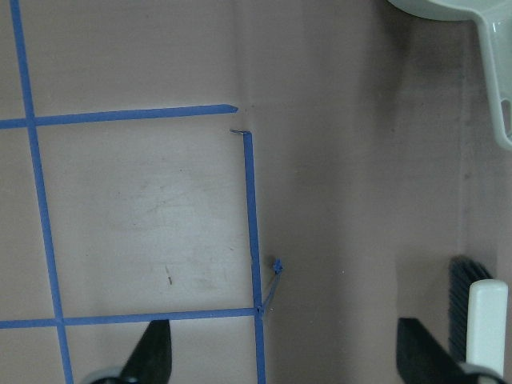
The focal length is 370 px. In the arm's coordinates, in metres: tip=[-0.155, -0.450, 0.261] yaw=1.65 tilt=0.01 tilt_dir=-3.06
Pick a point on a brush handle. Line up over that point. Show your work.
Brush handle: pixel (488, 294)
Going straight down, the gripper lands at: (270, 218)
Error right in the image ≈ 0.219 m
Error up in the image ≈ -0.072 m
Image right, in the arm's axes = (cos(yaw), sin(yaw)) = (cos(1.65), sin(1.65)) = (-0.079, 0.997)
Image up, in the arm's axes = (-sin(yaw), cos(yaw)) = (-0.997, -0.079)
Move = error right × image right + error up × image up = 0.219 × (-0.079, 0.997) + (-0.072) × (-0.997, -0.079) = (0.054, 0.224) m
Target = tip + move = (-0.155, -0.450) + (0.054, 0.224) = (-0.101, -0.226) m
Length of the move = √(0.054² + 0.224²) = 0.230 m
Lined up before the move (within 0.02 m)? 0.230 ≥ 0.02, so no
